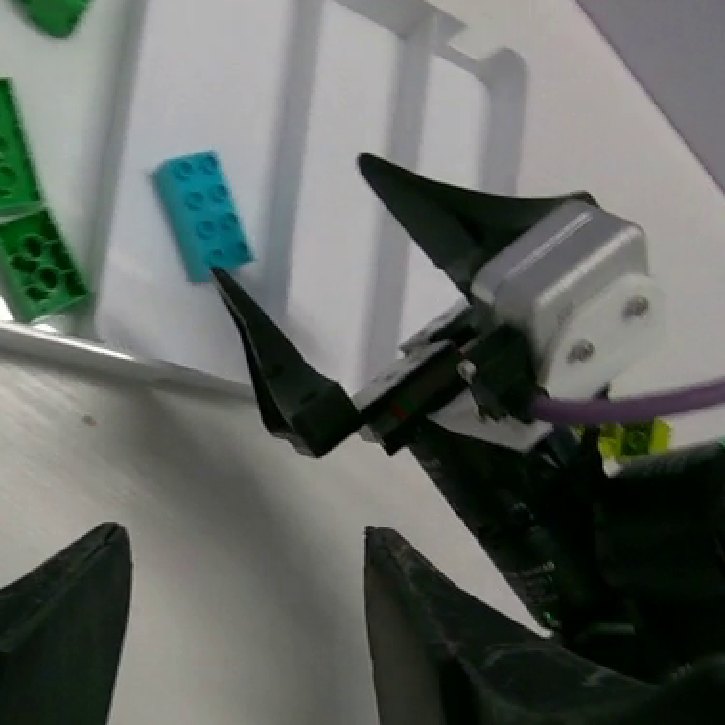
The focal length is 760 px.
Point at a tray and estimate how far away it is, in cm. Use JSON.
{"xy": [288, 81], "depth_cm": 45.6}
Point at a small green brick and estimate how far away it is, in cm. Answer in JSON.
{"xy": [45, 282], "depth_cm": 37.7}
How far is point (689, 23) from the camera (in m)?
0.559
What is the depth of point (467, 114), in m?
0.521
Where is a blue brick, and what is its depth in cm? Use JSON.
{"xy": [194, 187], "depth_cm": 40.3}
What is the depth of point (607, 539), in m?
0.263
